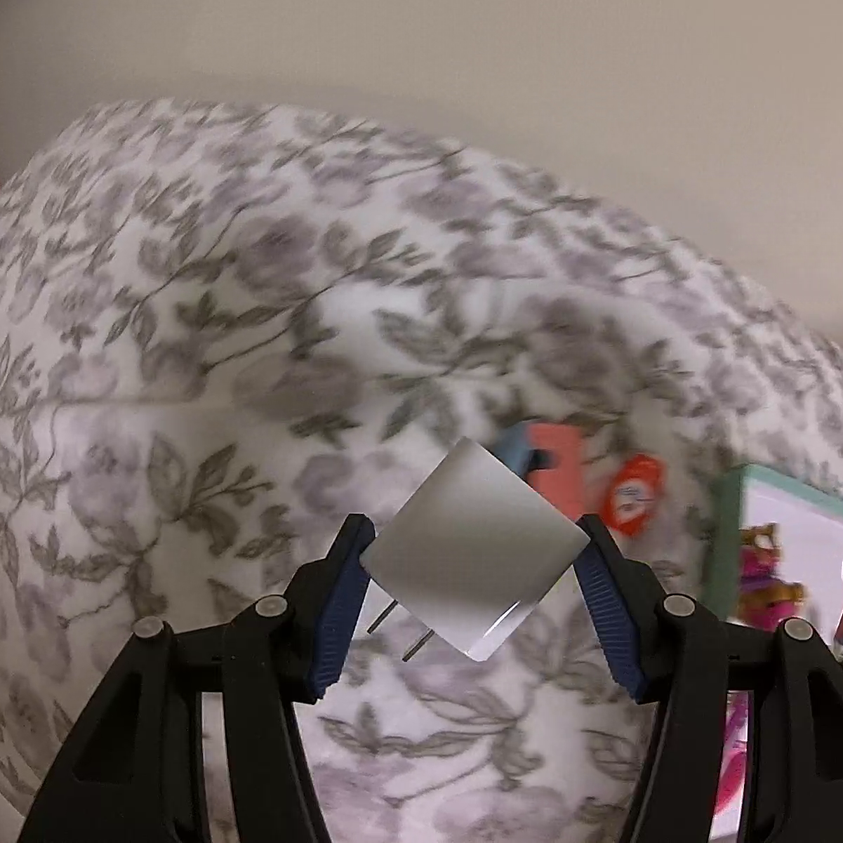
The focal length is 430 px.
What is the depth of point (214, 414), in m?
0.212
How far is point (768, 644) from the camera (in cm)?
6.1
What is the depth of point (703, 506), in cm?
25.5
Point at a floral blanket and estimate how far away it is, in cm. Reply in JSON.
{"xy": [216, 331], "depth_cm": 23.3}
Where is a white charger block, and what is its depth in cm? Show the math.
Position in the image: (477, 546)
Endpoints: (409, 498), (536, 604)
Apparent size = √((536 - 409)² + (604 - 498)²) = 165 px
Physical size ≈ 3.9 cm
Depth = focal length × physical size / apparent size = 430 × 3.9 / 165 = 10.2 cm
